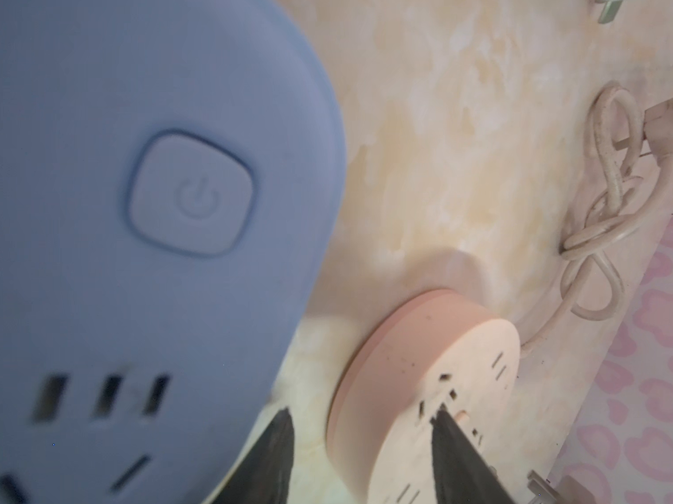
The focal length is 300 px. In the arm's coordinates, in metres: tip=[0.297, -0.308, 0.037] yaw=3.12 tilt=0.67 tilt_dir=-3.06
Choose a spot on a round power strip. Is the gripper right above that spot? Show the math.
Round power strip: at (438, 359)
Spot straight below the gripper: (322, 379)
Error right in the picture ≈ 0.029 m
Error up in the picture ≈ 0.014 m
Picture right, in the arm's axes = (cos(yaw), sin(yaw)) = (cos(3.12), sin(3.12)) = (-1.000, 0.022)
Picture up, in the arm's axes = (-sin(yaw), cos(yaw)) = (-0.022, -1.000)
Move = error right · picture right + error up · picture up = 0.029 · (-1.000, 0.022) + 0.014 · (-0.022, -1.000) = (-0.029, -0.013) m
Target = tip + move = (0.297, -0.308) + (-0.029, -0.013) = (0.268, -0.321) m
Length of the move = √((-0.029)² + (-0.013)²) = 0.032 m
Lined up (within 0.02 m)? 0.032 ≥ 0.02, so no
